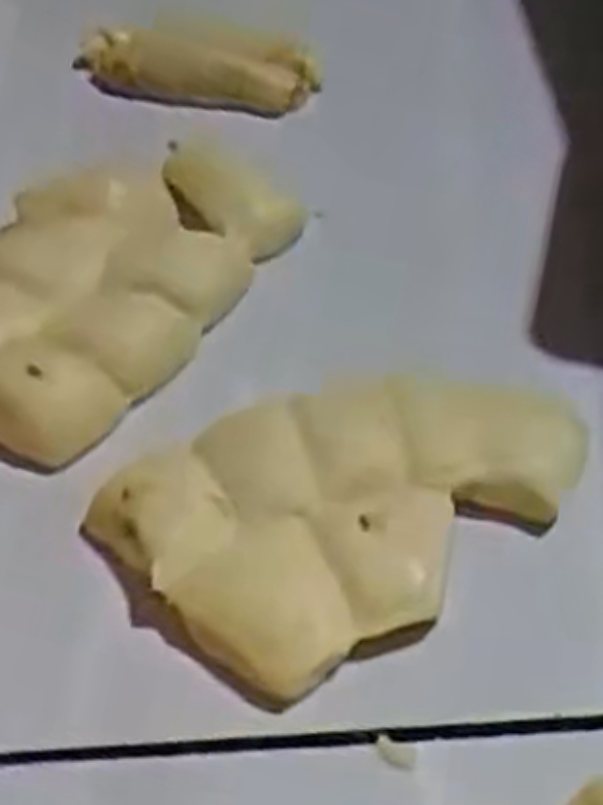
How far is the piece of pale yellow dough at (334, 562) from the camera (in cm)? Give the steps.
Endpoints: (178, 627), (566, 403)
Actual size ≈ 14.8 cm
Size in the image = √((566 − 178)² + (627 − 403)²) = 448 px
Focal length ≈ 1310 px
Distance = focal length × actual size ÷ size in the image = 1310 × 14.8 ÷ 448 = 43.3 cm
